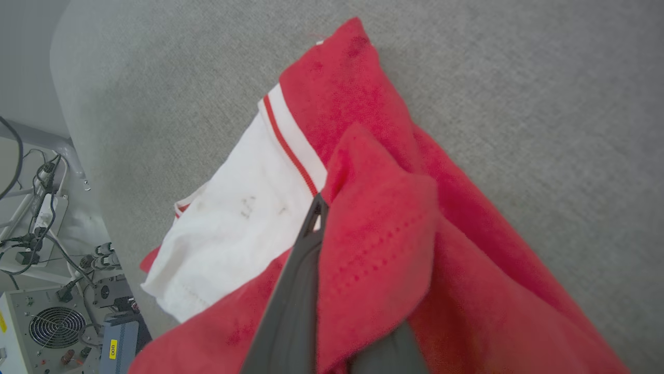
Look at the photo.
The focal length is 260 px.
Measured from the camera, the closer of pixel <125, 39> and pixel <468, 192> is pixel <468, 192>.
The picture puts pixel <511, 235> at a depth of 0.101 m.
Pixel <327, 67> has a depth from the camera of 0.112 m.
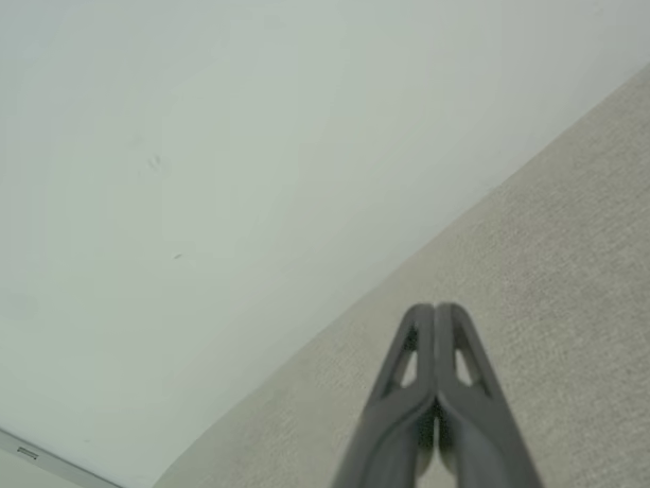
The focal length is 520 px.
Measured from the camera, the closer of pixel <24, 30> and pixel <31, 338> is pixel <24, 30>.
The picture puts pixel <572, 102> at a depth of 0.547 m.
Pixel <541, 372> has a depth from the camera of 0.230 m.
